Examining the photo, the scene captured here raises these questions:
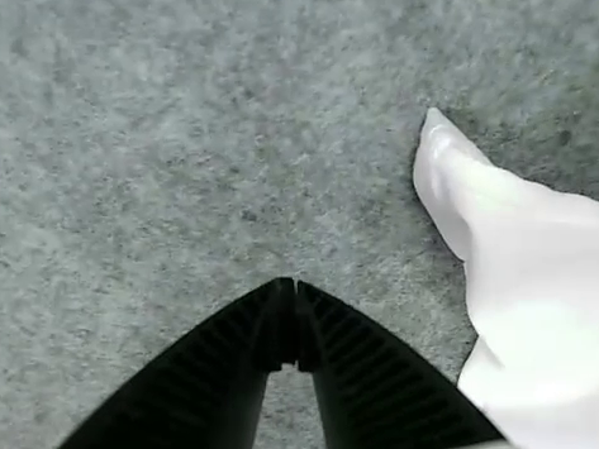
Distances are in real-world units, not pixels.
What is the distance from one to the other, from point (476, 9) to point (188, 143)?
81 mm

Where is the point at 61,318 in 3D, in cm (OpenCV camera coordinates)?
(-7.7, 3.0, 19.1)

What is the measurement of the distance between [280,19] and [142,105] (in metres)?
0.043

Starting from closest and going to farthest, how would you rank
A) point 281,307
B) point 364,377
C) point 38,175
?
point 364,377 < point 281,307 < point 38,175

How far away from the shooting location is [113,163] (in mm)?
161

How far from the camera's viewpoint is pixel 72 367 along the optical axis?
203 mm

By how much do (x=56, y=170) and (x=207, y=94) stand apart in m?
0.049

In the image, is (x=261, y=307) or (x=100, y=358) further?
(x=100, y=358)

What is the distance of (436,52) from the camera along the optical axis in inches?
5.58

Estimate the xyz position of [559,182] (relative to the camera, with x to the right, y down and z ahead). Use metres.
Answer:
(0.073, -0.012, 0.159)

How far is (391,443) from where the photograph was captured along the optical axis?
8.4 centimetres

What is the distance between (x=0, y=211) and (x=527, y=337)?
0.529ft

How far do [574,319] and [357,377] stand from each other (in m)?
0.103

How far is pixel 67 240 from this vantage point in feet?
0.575

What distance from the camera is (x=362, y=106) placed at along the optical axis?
150mm

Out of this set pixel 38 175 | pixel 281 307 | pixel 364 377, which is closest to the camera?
pixel 364 377

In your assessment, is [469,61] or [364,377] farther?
[469,61]

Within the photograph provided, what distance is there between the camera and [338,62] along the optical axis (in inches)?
5.65

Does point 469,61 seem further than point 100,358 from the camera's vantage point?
No

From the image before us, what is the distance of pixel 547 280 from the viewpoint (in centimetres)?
16.6

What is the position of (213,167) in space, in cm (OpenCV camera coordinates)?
(-2.4, -1.6, 16.1)

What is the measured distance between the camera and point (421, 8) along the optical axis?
13.6 cm
